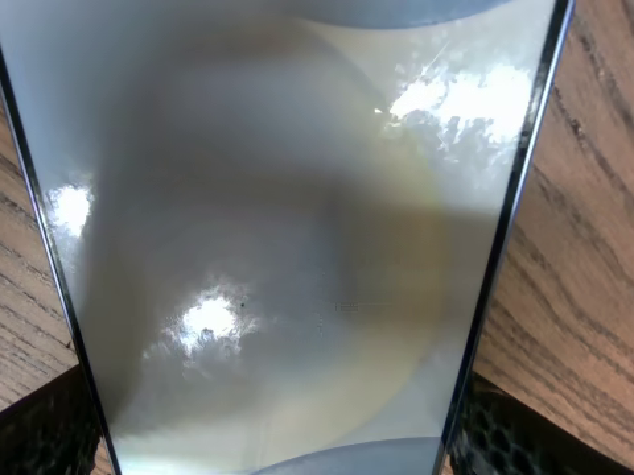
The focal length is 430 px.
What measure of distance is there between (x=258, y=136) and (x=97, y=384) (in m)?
0.060

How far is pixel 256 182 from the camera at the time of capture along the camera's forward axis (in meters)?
0.067

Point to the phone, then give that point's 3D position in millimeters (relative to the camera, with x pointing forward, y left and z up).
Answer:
[280, 238], at (72, 6, 0)

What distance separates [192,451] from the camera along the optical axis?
0.091 meters

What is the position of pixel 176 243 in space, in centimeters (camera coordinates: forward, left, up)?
(7.1, 2.4, -0.1)

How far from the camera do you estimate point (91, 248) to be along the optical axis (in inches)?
2.77

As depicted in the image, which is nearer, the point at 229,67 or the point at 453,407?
the point at 229,67

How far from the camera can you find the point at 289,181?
6.8 cm

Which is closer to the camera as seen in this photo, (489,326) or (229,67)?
(229,67)

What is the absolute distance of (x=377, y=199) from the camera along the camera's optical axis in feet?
0.229

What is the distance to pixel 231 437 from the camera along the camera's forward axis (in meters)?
0.090

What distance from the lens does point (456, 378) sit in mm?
87

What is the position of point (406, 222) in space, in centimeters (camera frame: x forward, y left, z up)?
(7.2, -1.4, 0.2)

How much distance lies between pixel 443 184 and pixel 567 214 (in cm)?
2.6

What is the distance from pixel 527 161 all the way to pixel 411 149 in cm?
1.9

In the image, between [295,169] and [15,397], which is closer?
[295,169]

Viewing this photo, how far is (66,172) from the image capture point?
65 mm

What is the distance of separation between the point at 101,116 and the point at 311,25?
33 mm
